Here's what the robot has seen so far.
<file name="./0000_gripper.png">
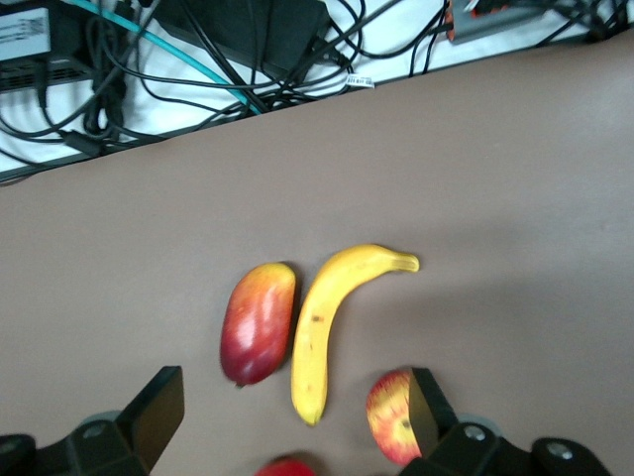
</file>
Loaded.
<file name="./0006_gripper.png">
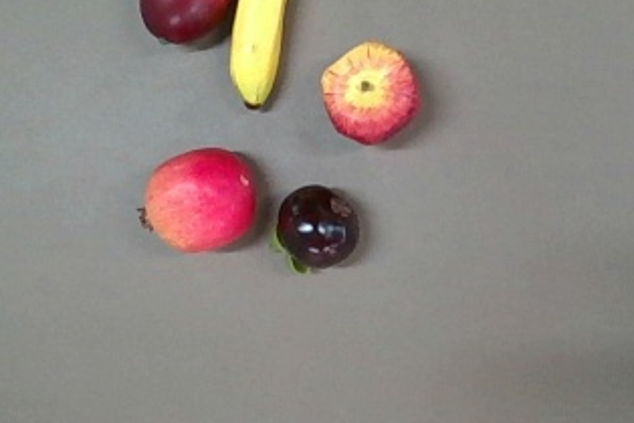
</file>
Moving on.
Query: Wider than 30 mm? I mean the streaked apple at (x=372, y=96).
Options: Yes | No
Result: Yes
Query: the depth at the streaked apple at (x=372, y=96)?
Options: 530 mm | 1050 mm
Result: 530 mm
